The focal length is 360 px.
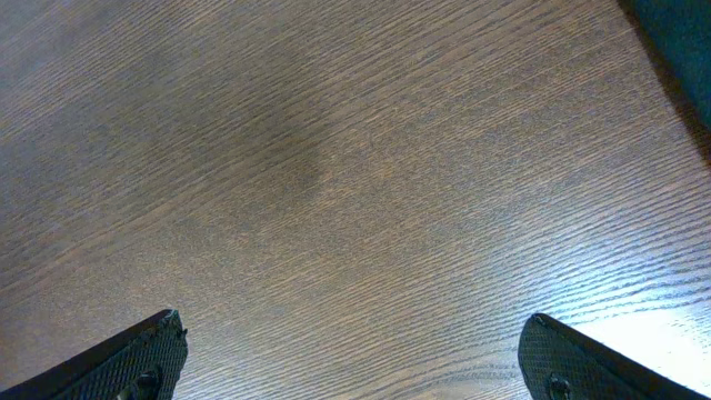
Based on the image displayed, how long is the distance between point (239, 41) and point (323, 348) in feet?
0.65

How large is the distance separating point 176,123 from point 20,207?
13.5cm

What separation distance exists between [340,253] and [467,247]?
74 mm

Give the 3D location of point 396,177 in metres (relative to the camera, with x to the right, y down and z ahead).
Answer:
(0.026, -0.012, 0.211)

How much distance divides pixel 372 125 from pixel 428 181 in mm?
47

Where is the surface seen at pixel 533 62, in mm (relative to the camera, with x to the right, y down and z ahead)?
(100, -75, 198)

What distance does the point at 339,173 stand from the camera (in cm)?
21.7

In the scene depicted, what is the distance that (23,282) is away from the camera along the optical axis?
25.5cm

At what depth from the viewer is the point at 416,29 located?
208 mm

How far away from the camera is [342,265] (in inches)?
8.57

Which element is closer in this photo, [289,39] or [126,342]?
[126,342]

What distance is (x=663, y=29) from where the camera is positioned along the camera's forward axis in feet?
0.60

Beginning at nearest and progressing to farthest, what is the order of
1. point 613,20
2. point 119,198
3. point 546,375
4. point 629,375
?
point 629,375 → point 546,375 → point 613,20 → point 119,198

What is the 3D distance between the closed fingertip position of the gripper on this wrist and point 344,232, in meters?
0.12

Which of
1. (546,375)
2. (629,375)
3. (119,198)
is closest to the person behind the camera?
(629,375)

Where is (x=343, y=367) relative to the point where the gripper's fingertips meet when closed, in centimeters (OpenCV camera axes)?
(-0.5, 6.8, 12.4)

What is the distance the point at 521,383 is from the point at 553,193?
0.11 meters

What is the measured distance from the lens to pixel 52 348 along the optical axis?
0.25 metres

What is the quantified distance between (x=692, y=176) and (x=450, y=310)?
0.475 feet

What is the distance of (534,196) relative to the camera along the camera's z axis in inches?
7.84

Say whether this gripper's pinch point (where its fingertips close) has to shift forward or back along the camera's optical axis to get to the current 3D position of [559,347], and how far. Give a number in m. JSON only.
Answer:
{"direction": "back", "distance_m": 0.017}

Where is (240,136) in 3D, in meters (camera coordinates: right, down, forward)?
(-0.070, -0.039, 0.226)

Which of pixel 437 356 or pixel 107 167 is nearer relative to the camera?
pixel 437 356

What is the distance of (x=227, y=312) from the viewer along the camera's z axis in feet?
0.76

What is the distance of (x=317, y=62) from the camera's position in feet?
0.71

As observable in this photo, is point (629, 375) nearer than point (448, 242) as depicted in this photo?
Yes

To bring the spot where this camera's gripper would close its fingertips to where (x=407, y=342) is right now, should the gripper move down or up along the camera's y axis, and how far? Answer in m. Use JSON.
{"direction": "down", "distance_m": 0.050}
